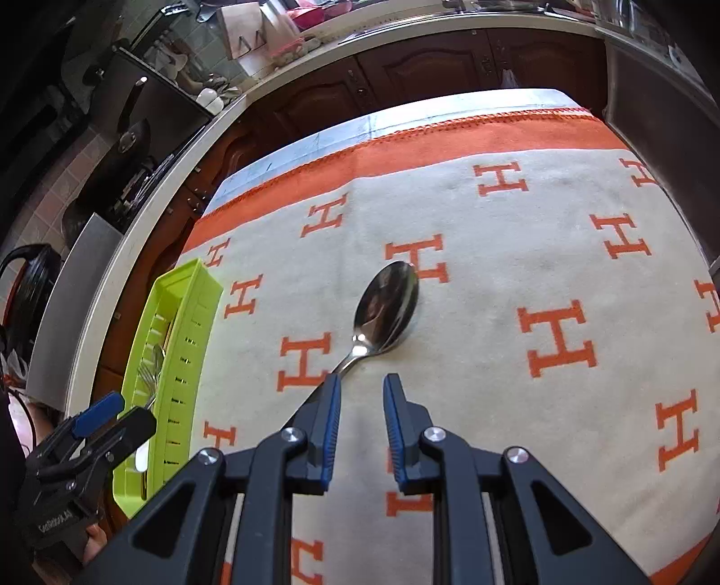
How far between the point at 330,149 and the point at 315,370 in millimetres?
309

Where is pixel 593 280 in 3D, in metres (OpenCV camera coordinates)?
(0.155, -0.020, 0.135)

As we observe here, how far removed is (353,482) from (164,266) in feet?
1.696

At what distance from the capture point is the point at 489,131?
0.773ft

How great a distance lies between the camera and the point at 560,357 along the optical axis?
12.8 centimetres

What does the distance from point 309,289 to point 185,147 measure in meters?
0.627

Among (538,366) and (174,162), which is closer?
(538,366)

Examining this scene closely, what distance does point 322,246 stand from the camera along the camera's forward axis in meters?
0.244

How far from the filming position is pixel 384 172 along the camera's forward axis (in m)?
0.261

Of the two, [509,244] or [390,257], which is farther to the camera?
[390,257]

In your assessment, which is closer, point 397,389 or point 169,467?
point 397,389

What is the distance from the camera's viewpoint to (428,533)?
0.370 ft

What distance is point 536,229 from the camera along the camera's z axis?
168 millimetres

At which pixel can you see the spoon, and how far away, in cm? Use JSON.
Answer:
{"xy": [387, 310], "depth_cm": 16.6}

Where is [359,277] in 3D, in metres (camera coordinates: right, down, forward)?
(-0.001, -0.025, 0.211)

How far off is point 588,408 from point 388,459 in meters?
0.121

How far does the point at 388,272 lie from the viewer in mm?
173

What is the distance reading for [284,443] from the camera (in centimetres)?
7.4
